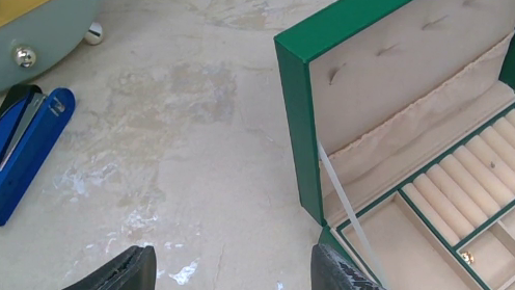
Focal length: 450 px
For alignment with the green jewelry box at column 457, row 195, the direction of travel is right.
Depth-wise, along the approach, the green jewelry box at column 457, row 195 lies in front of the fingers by 0.159 m.
